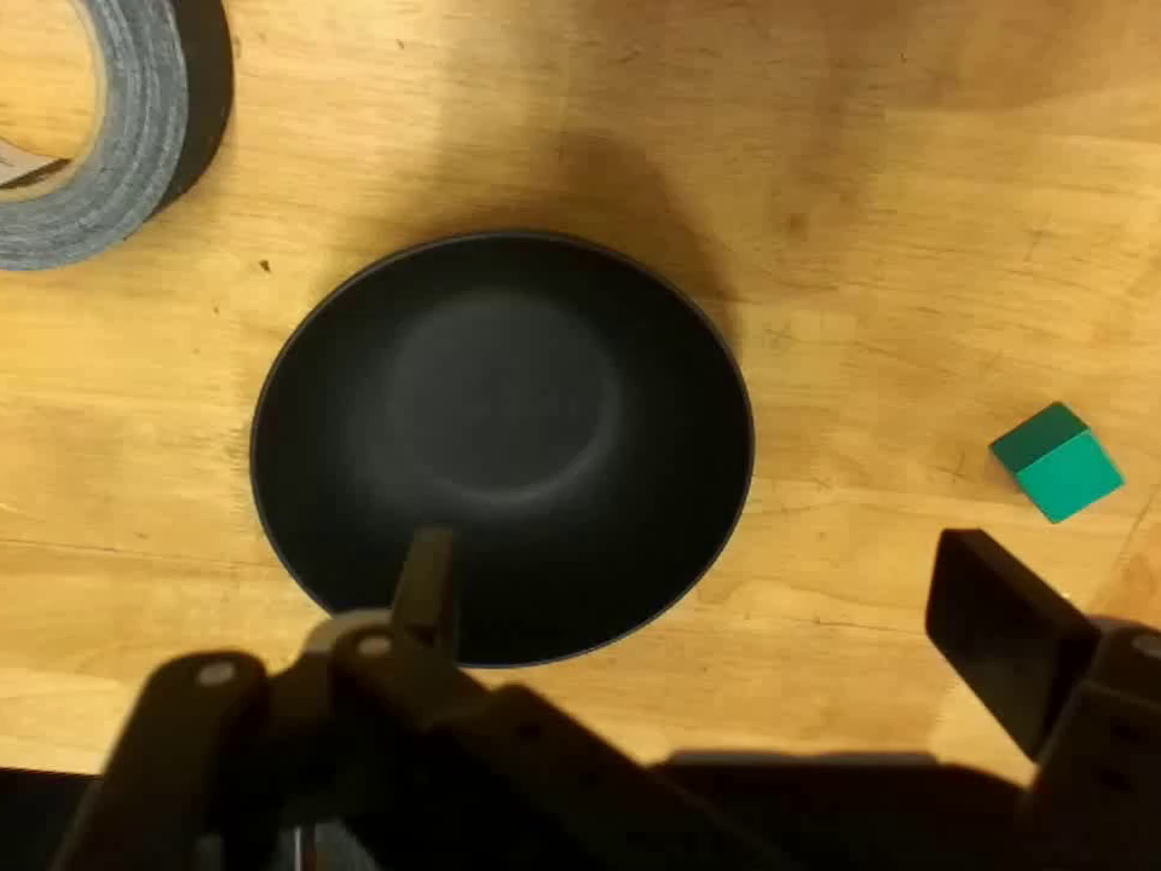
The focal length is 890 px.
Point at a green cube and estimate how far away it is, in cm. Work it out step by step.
Pixel: (1066, 472)
Endpoints: (1027, 419), (1087, 507)
Span in pixels = √((1087 − 1027)² + (507 − 419)²) = 107 px
True span ≈ 4.3 cm
Distance from the camera = focal length × true span / span in pixels = 890 × 4.3 / 107 = 35.8 cm
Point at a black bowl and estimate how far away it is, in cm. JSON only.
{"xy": [506, 399], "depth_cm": 35.9}
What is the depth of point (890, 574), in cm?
41.1
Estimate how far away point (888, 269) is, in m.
0.341
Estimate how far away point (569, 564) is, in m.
0.366
